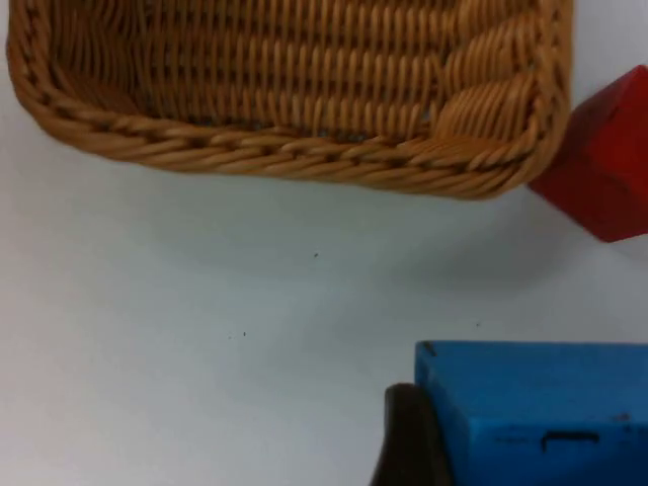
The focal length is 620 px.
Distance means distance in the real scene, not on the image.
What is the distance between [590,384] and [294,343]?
174 mm

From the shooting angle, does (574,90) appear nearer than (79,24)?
No

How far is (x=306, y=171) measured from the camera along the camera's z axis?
0.682 feet

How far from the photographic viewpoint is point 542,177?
0.909 ft

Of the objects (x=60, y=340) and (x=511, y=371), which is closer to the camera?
(x=511, y=371)

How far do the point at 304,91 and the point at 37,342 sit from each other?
0.498 ft

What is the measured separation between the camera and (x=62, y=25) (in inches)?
8.37

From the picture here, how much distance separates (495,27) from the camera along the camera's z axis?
25.3cm

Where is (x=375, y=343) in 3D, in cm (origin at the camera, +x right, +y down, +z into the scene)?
(2.3, 3.7, 27.1)

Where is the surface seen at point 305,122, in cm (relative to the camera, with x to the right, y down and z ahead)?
(-0.8, -6.0, 26.8)

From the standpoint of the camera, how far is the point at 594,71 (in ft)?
0.991

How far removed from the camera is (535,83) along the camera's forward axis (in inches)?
9.01

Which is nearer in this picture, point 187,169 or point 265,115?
point 187,169

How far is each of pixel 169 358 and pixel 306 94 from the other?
128 mm

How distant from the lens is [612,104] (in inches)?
9.86

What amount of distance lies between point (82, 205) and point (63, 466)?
0.105 metres

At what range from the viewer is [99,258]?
25.8 centimetres
